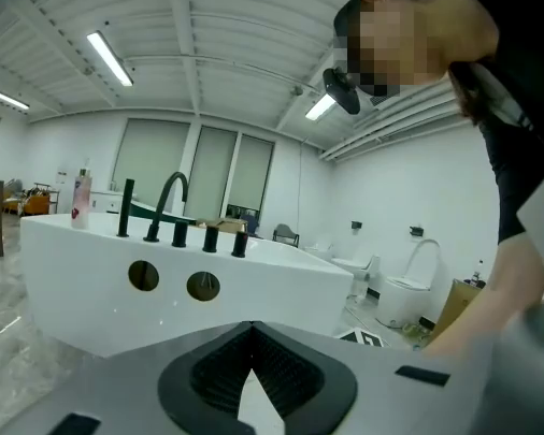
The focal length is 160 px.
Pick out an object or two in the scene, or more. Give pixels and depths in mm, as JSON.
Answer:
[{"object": "tub", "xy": [110, 296], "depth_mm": 346}]

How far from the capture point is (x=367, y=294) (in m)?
2.225

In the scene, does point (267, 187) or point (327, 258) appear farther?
point (267, 187)

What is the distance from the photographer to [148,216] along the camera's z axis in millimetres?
2253

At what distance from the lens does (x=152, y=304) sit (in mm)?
397

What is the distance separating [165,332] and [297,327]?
1.656 feet

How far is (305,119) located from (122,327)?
383.8 centimetres

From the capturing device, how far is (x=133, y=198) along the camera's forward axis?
2.631 m

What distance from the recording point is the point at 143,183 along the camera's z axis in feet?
9.232

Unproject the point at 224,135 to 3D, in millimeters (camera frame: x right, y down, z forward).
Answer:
(-1017, -1855, 3408)

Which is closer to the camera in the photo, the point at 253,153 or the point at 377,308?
the point at 377,308

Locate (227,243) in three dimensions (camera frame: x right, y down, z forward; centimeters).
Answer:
(-28.5, 16.3, 100.4)

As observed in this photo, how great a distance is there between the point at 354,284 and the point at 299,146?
10.373 feet

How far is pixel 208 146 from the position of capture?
3302mm

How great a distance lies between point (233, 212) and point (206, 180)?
35.09 inches

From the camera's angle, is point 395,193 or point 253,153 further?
point 253,153

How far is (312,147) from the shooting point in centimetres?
390.7

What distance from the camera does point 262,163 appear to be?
369.9 centimetres
